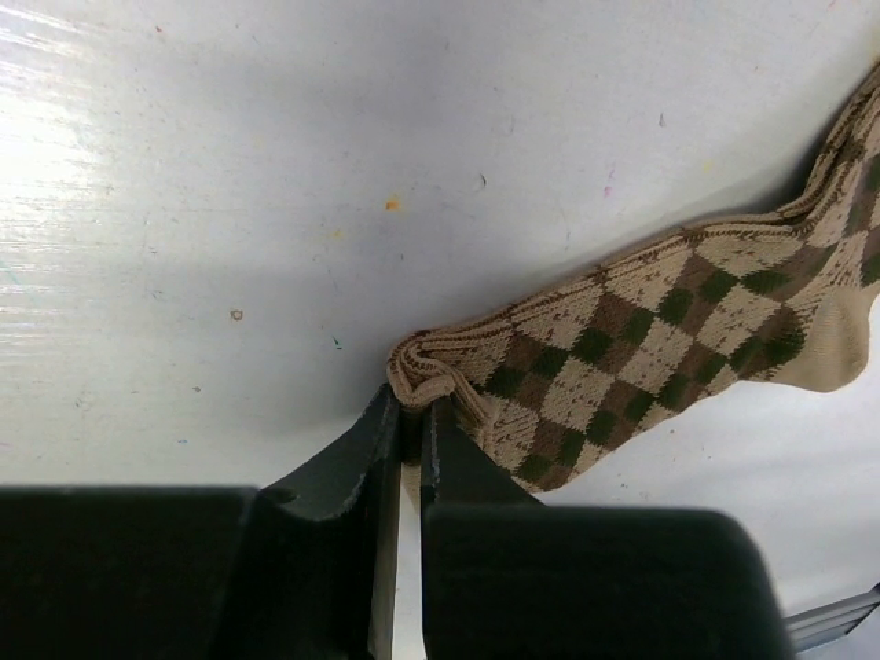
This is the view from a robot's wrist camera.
1. Relative to my fingertips, how far to the side is the sock?
4.1 centimeters to the right
2. If we only count the gripper's forward direction, how far is the sock from the fingertips?
around 1.1 centimeters
